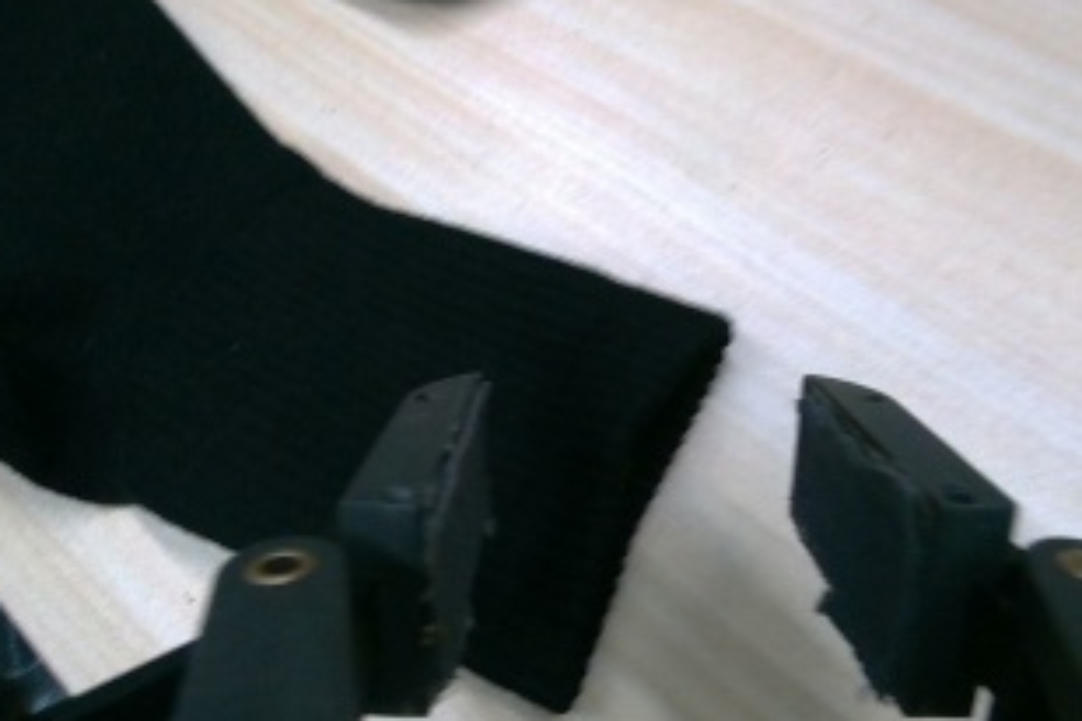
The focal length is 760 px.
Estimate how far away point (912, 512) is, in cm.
6.9
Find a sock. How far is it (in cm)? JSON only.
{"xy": [166, 320], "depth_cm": 15.5}
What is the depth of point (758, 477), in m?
0.129
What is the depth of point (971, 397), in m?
0.129
